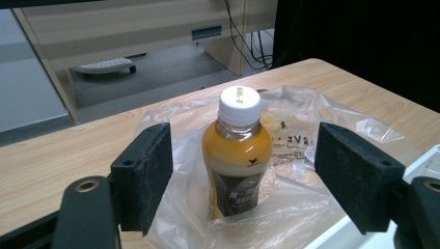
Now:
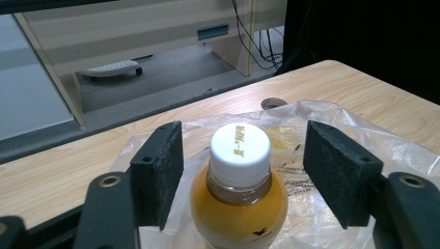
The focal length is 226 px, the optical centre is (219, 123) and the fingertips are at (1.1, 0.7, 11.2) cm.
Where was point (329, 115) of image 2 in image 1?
[309, 98]
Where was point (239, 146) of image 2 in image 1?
[239, 98]
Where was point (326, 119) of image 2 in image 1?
[306, 101]
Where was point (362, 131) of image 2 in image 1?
[335, 111]
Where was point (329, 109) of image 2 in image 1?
[308, 93]
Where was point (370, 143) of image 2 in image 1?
[341, 120]
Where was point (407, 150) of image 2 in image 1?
[367, 124]
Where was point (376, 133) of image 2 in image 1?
[344, 112]
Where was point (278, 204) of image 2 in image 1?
[265, 144]
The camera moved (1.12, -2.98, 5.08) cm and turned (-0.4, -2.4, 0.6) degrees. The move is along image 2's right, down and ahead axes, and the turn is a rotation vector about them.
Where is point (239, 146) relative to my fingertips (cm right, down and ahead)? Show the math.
Same point in image 1: (239, 98)
Lens distortion: small
Without the rotation = (239, 98) rotated by (0.4, 2.4, -0.6) degrees = (248, 96)
Shift in y = 96 - 146 = -50 px
Pixels from centre = 96 - 123 = -27 px
Depth = (focal length × move down - pixels from centre × move ahead) / shift = (226 × (-2.98) - (-27) × 5.08) / (-50) = (-673.48 - (-137.16)) / (-50) = -536.32 / (-50) = 10.7 cm
Right of the camera = (x - centre x) × depth / focal length = (239 - 219) × 10.7 / 226 = 0.9 cm
Down from the camera = (y - centre y) × depth / focal length = (146 - 123) × 10.7 / 226 = 1.1 cm
Offset = (right, down, depth) - fingertips = (0.9, 1.1, 10.7) - (1.1, 0.7, 11.2) = (-0.2, 0.4, -0.5) cm
Would the fingertips close on that exact spot? yes
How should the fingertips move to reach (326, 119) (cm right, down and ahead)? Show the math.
Same point in image 1: (306, 101)
Lens distortion: small
Without the rotation = (306, 101) rotated by (0.4, 2.4, -0.6) degrees = (317, 98)
Shift in y = 98 - 119 = -21 px
Pixels from centre = 98 - 123 = -25 px
Depth = (focal length × move down - pixels from centre × move ahead) / shift = (226 × (-2.98) - (-25) × 5.08) / (-21) = (-673.48 - (-127)) / (-21) = -546.48 / (-21) = 26.0 cm
Right of the camera = (x - centre x) × depth / focal length = (326 - 219) × 26.0 / 226 = 12.3 cm
Down from the camera = (y - centre y) × depth / focal length = (119 - 123) × 26.0 / 226 = -0.5 cm
Offset = (right, down, depth) - fingertips = (12.3, -0.5, 26.0) - (1.1, 0.7, 11.2) = (11.2, -1.2, 14.8) cm
Would the fingertips close on that exact spot? no
